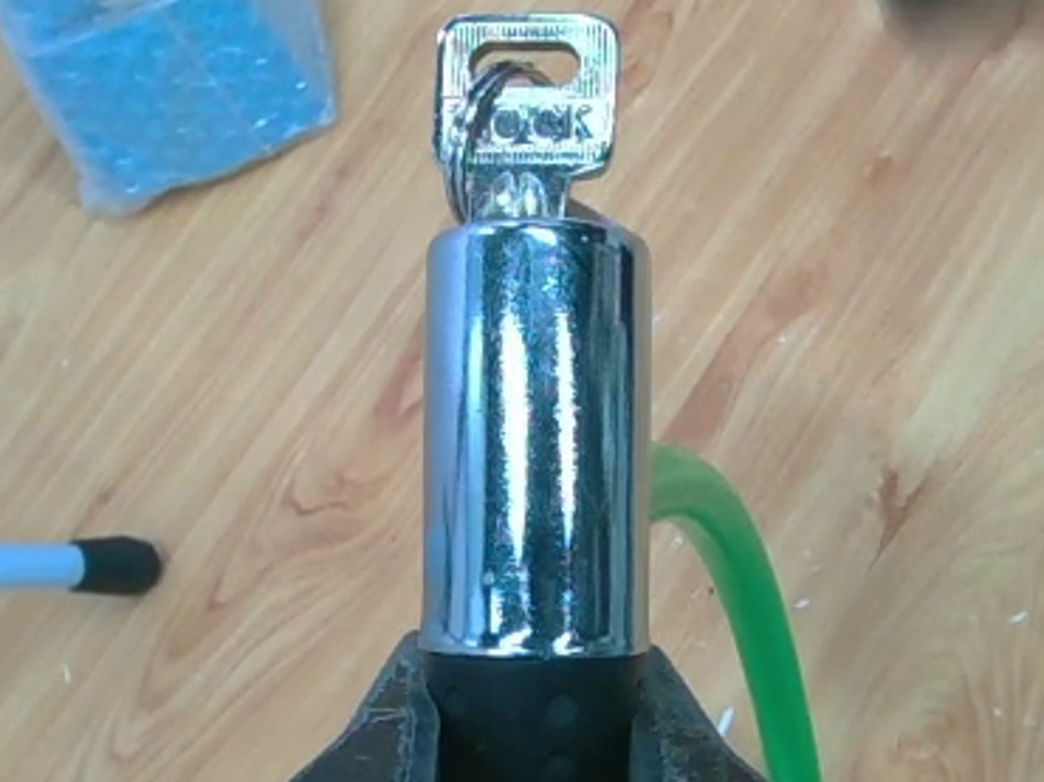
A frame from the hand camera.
**Question:** What's the minimum gripper opening that fits around the chrome cylinder? (Unit: cm) Digits only.
**Answer:** 2.0

**Question:** How long would the chrome cylinder be if I held it up to a ruler? (Unit: cm) Digits only.
**Answer:** 3.9

**Question:** i need the depth for the silver key
(Unit: cm) Digits only.
**Answer:** 11.6

**Question:** depth from camera for the chrome cylinder
(Unit: cm) Digits only.
**Answer:** 10.9

